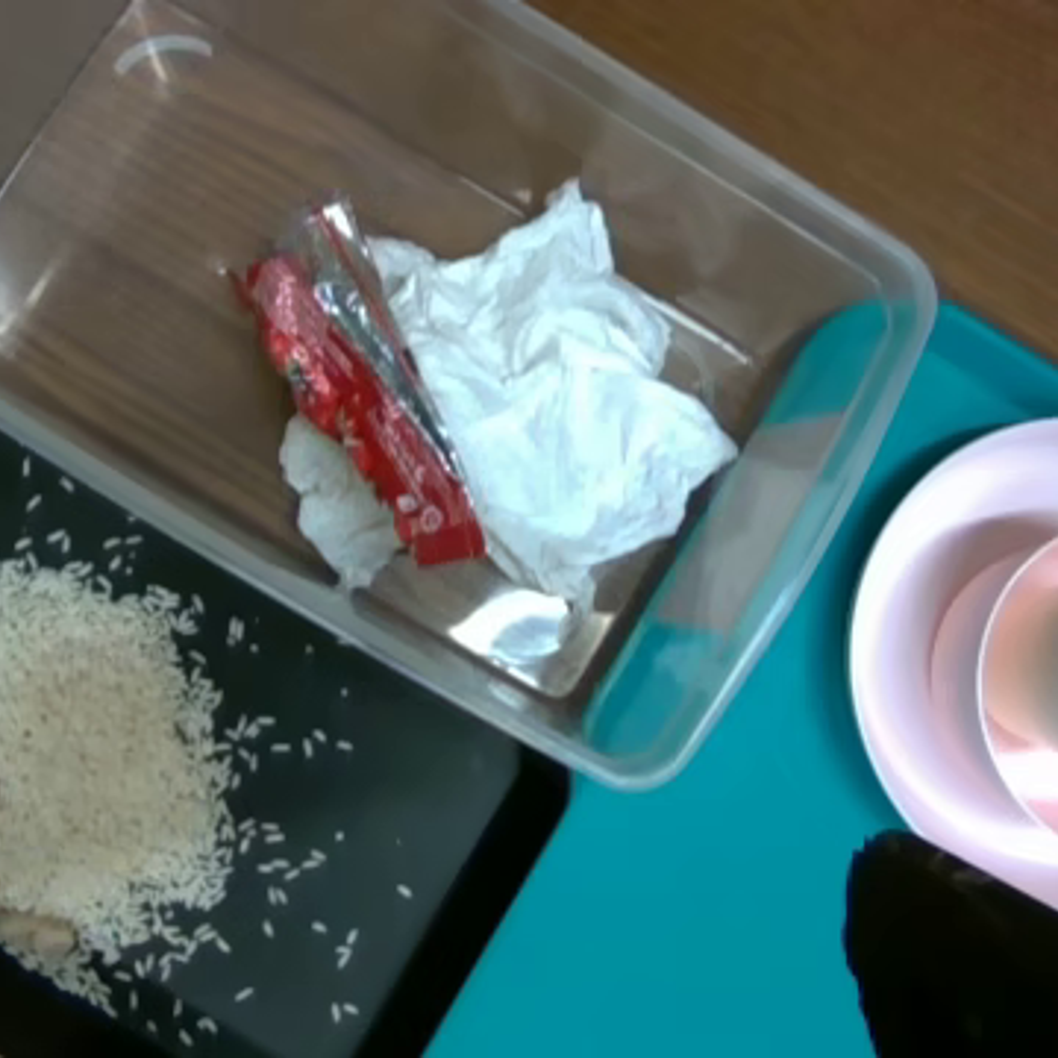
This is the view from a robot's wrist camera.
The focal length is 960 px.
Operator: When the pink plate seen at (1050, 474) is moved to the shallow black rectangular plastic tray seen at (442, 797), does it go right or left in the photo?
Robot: left
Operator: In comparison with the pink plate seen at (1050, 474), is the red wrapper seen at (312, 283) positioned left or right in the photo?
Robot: left
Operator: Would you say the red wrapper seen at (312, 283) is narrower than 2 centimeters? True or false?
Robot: false
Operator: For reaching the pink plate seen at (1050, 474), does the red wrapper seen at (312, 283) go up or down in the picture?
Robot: down
